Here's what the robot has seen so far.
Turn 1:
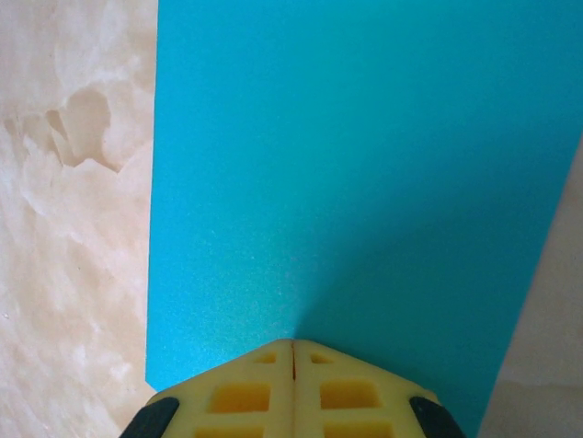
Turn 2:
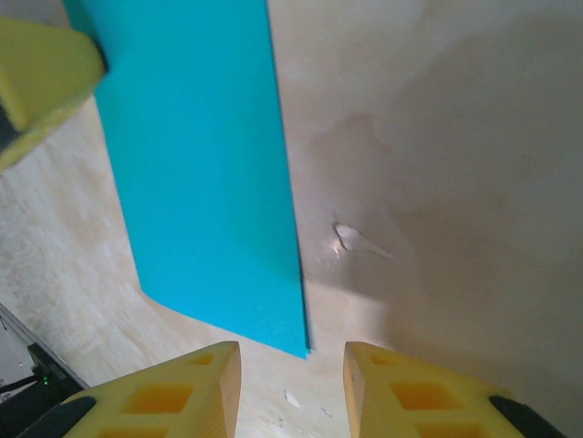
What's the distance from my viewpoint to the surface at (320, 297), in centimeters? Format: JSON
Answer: {"estimate_cm": 10.7}
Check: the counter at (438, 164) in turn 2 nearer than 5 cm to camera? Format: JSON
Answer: {"estimate": false}
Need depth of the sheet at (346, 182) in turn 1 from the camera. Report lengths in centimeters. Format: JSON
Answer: {"estimate_cm": 7.7}
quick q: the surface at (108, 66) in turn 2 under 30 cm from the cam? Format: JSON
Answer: {"estimate": true}
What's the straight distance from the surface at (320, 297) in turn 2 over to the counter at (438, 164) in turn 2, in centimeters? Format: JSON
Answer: {"estimate_cm": 5.3}
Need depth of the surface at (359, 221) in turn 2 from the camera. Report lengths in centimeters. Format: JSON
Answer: {"estimate_cm": 8.9}
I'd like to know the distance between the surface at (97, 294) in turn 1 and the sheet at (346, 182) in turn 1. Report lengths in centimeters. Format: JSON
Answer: {"estimate_cm": 11.3}
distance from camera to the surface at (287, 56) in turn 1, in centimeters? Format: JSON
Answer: {"estimate_cm": 7.9}
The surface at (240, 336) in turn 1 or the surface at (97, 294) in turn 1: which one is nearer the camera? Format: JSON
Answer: {"estimate": "surface at (240, 336) in turn 1"}
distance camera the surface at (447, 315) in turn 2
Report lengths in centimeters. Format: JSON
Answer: {"estimate_cm": 8.2}
